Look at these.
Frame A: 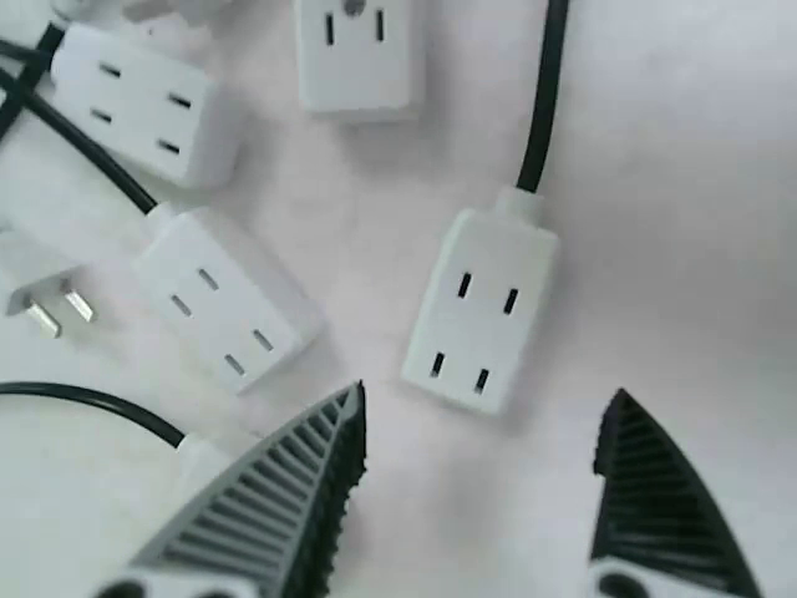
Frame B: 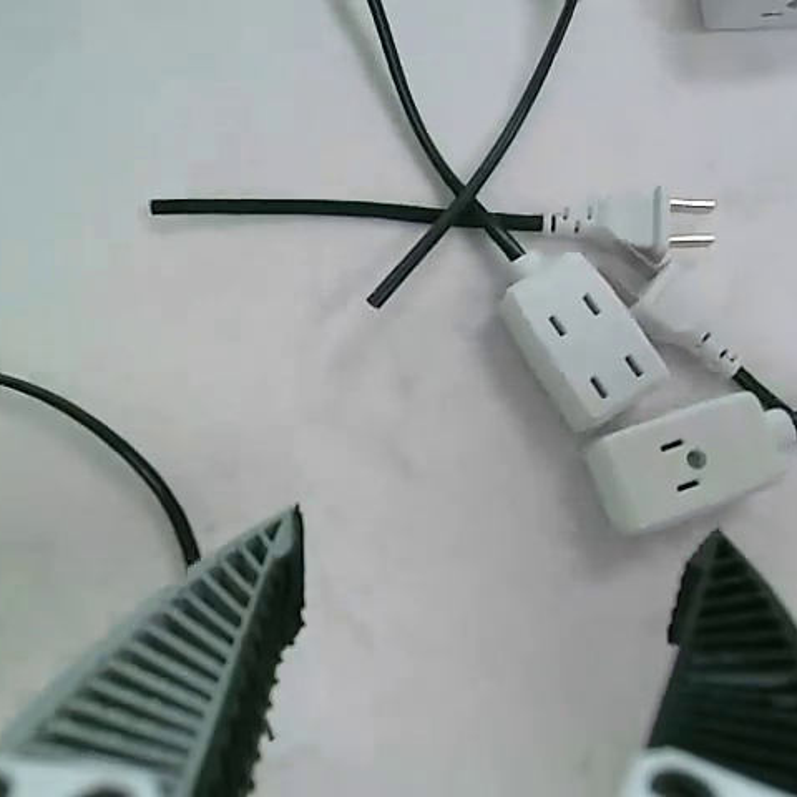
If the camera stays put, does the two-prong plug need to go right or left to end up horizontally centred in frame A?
right
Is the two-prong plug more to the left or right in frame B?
right
